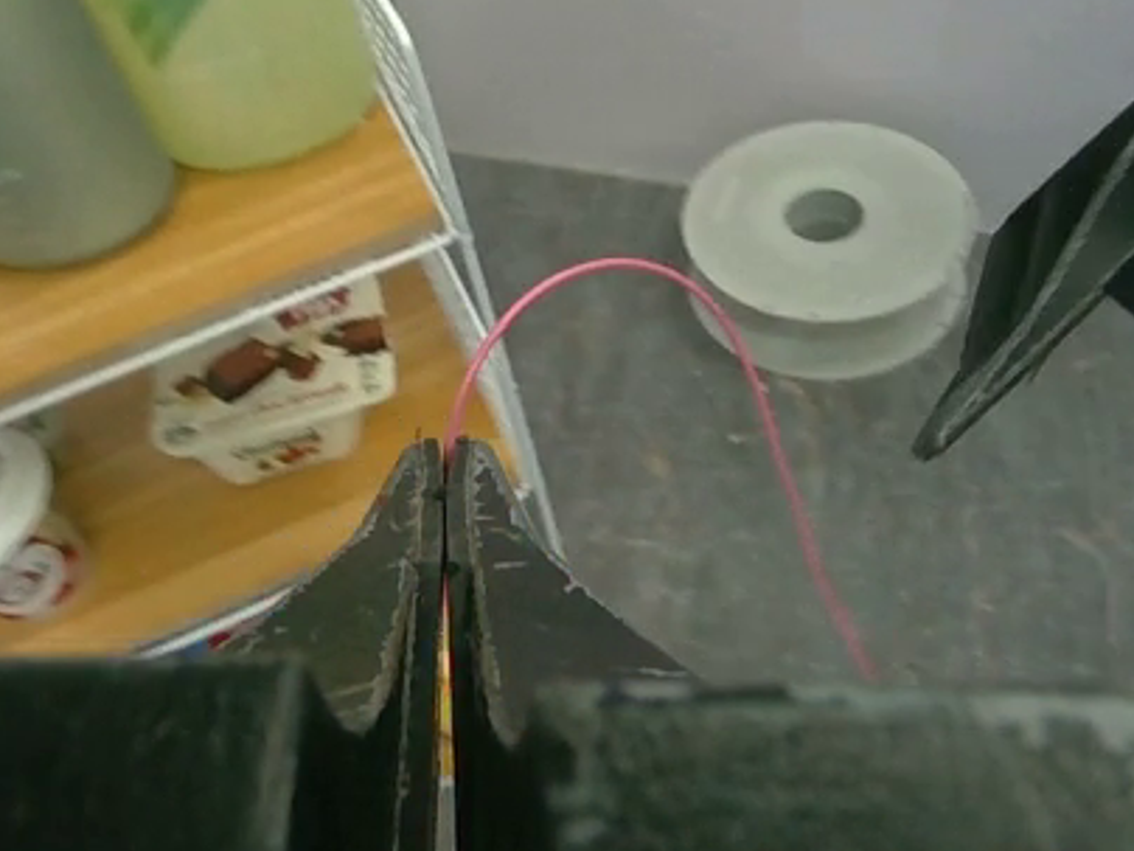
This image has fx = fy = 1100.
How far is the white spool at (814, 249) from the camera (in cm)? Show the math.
Physical span ≈ 18.8 cm
Endpoints: (686, 249), (969, 249)
Span in pixels = 969 − 686 = 283 px
Distance from the camera = focal length × physical span / span in pixels = 1100 × 18.8 / 283 = 73.1 cm
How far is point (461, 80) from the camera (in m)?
1.01
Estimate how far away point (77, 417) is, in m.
0.55
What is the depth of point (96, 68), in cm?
34.7
